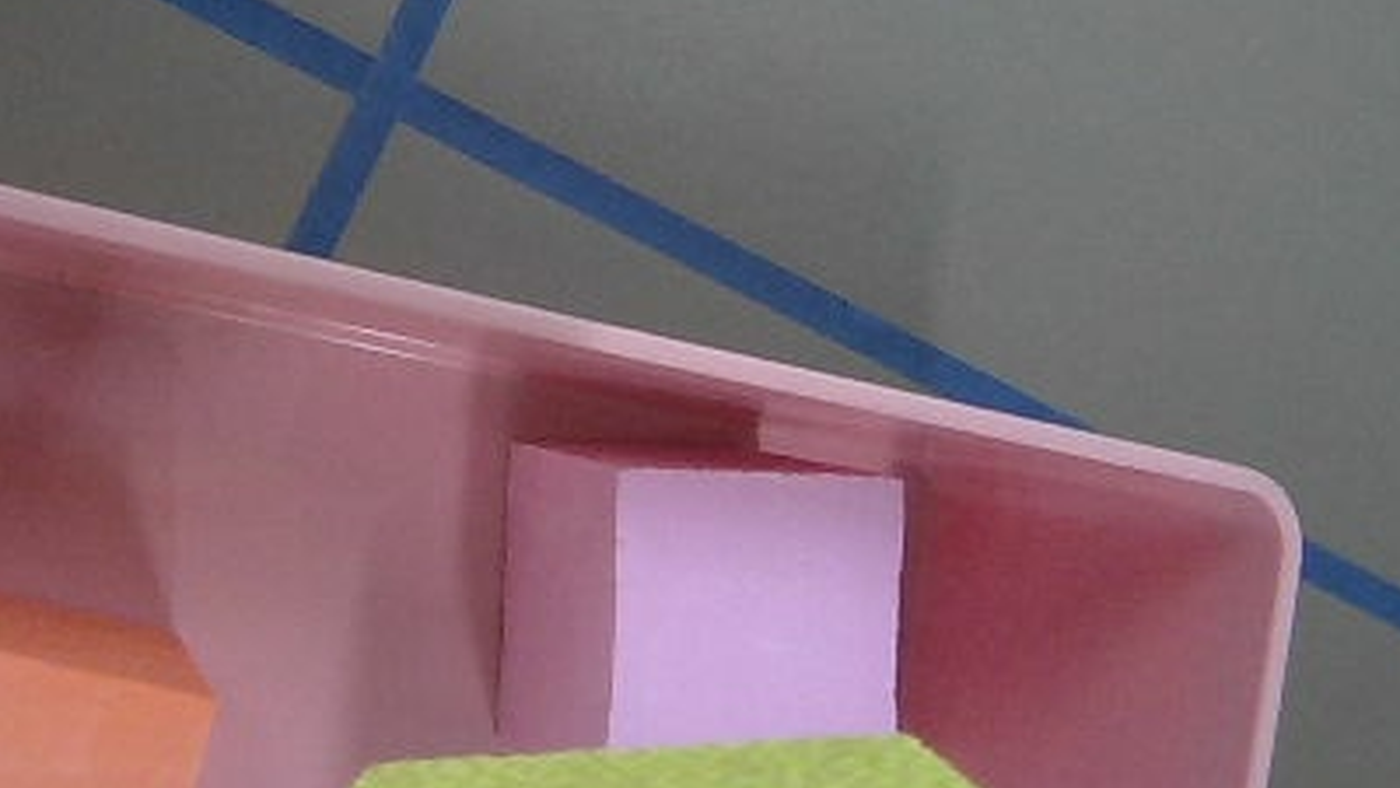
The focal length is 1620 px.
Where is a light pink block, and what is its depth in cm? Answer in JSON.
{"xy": [698, 597], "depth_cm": 29.5}
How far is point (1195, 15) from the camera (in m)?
0.419
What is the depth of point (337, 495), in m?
0.336
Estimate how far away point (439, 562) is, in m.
0.343
